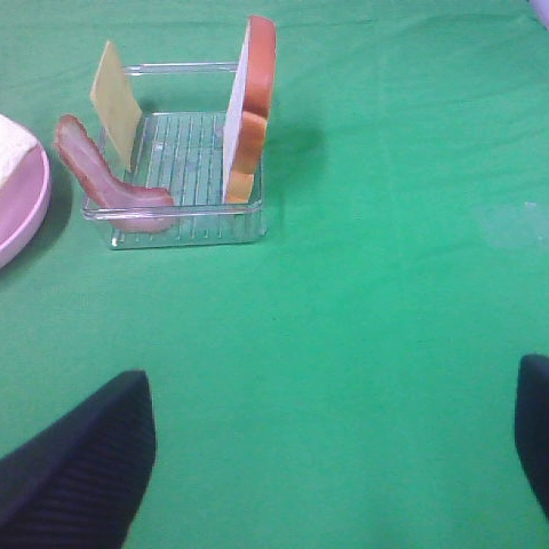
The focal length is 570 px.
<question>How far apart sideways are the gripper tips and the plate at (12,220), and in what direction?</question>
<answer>Left 0.244 m</answer>
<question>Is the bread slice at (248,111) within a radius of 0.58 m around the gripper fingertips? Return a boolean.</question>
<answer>True</answer>
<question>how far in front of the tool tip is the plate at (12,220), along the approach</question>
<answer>0.346 m</answer>
